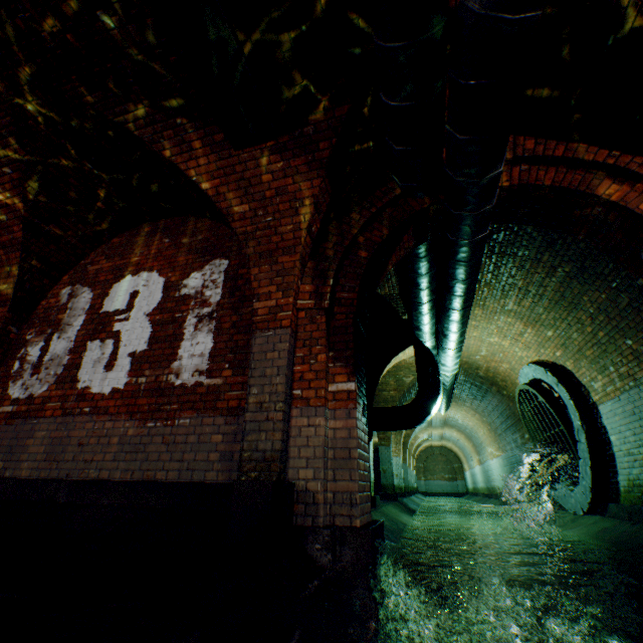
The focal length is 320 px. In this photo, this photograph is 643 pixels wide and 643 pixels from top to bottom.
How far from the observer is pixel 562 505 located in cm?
823

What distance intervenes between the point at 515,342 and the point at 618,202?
551 centimetres

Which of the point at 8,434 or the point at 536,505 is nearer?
the point at 8,434

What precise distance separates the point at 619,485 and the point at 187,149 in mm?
8906

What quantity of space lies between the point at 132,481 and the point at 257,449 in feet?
5.01

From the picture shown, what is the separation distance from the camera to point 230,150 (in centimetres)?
393

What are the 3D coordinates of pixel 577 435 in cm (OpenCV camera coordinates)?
(519, 232, 653)

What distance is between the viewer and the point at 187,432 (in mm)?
3617

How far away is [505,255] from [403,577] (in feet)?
17.5

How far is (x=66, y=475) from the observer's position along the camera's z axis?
3.83 metres

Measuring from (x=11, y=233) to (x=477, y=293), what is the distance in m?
8.74

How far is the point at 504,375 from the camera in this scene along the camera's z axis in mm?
10188

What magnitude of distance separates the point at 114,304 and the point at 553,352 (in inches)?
344

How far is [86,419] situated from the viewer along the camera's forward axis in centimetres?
412

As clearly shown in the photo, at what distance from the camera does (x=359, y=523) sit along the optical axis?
9.17 feet

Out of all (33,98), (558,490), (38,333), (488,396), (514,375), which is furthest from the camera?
(488,396)

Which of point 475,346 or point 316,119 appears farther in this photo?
point 475,346

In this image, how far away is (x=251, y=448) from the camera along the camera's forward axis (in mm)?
3123

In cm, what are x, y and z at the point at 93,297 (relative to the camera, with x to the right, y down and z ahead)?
(-368, -38, 520)

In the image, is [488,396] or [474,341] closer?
[474,341]

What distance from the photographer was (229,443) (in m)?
3.41

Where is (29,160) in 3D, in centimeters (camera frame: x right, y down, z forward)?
(-407, -225, 448)

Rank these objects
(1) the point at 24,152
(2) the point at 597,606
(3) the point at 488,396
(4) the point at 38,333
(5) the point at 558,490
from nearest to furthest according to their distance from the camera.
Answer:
1. (2) the point at 597,606
2. (1) the point at 24,152
3. (4) the point at 38,333
4. (5) the point at 558,490
5. (3) the point at 488,396
